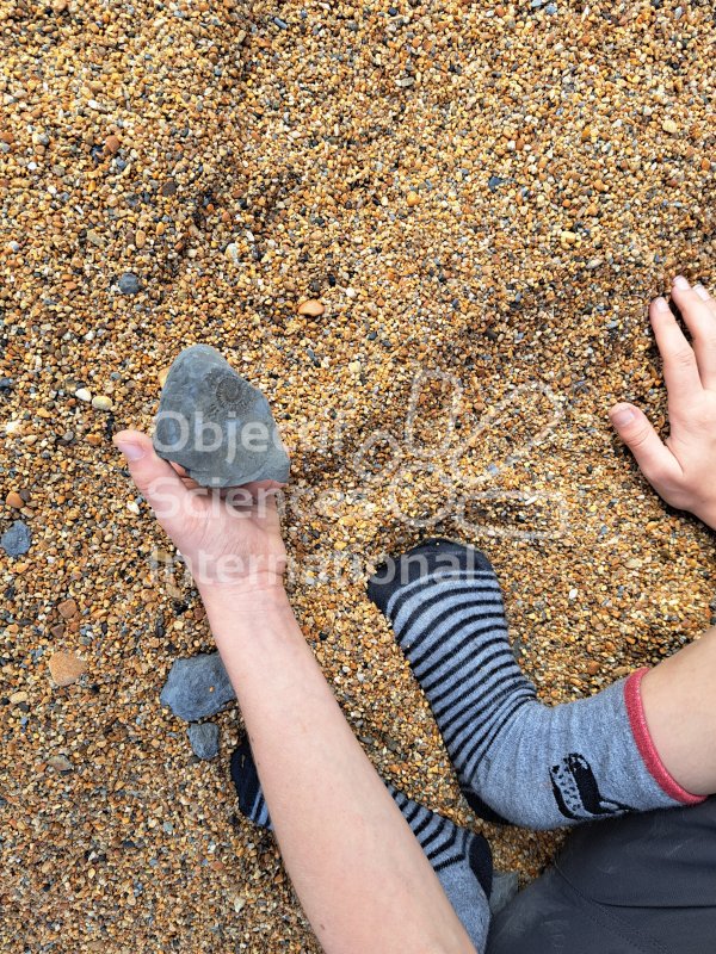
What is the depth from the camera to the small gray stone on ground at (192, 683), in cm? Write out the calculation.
Edges: (160, 702), (228, 677)
True size across the view ≈ 4.4 cm
Apparent size = √((228 - 160)² + (702 - 677)²) = 72 px
Focal length ≈ 730 px
Depth = focal length × true size / apparent size = 730 × 4.4 / 72 = 44.6 cm
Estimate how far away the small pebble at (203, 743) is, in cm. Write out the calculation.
Edges: (206, 722), (206, 760)
True size across the view ≈ 2.4 cm
Apparent size = 760 - 722 = 38 px
Depth = focal length × true size / apparent size = 730 × 2.4 / 38 = 46.1 cm
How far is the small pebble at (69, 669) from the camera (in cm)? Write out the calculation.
Edges: (48, 668), (86, 668)
True size across the view ≈ 2.3 cm
Apparent size = 86 - 48 = 38 px
Depth = focal length × true size / apparent size = 730 × 2.3 / 38 = 44.2 cm
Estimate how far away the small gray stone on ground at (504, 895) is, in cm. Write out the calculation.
Edges: (499, 872), (493, 915)
True size across the view ≈ 2.9 cm
Apparent size = √((499 - 493)² + (915 - 872)²) = 43 px
Depth = focal length × true size / apparent size = 730 × 2.9 / 43 = 49.2 cm
